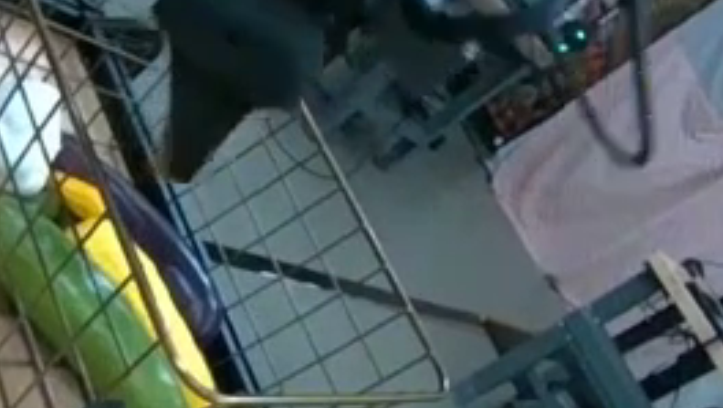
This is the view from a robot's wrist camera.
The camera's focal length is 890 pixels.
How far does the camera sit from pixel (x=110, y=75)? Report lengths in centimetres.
Approximately 61.9 centimetres.
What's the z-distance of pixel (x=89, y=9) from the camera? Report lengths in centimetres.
Approximately 63.3 centimetres.
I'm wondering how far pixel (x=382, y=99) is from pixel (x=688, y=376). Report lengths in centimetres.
Approximately 158.6 centimetres.
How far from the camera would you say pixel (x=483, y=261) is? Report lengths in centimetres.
Approximately 413.9 centimetres.
